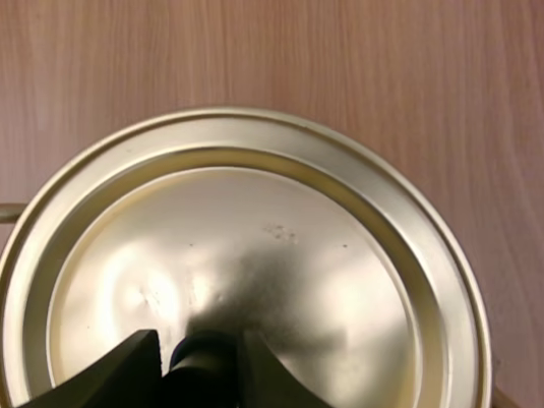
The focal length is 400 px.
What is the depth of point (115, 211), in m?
0.140
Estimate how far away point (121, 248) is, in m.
0.141
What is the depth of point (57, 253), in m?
0.139
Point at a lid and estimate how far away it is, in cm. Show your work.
Location: (224, 219)
Opposite edges: (9, 240), (484, 319)
Span in pixels = √((484 − 9)² + (319 − 240)²) = 482 px
True span ≈ 15.4 cm
Depth = focal length × true span / span in pixels = 400 × 15.4 / 482 = 12.8 cm
